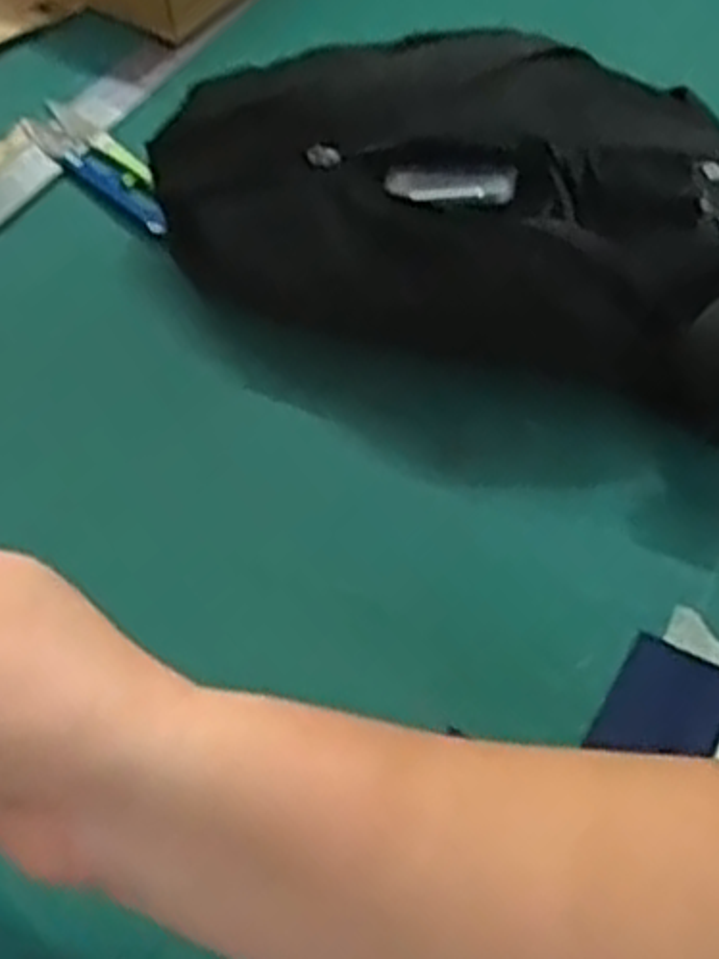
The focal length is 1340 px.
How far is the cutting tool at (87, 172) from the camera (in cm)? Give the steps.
Edge pixels: (22, 120), (166, 224)
Real size across the line of sight ≈ 8.3 cm
Apparent size = √((166 - 22)² + (224 - 120)²) = 178 px
Depth = focal length × real size / apparent size = 1340 × 8.3 / 178 = 62.5 cm
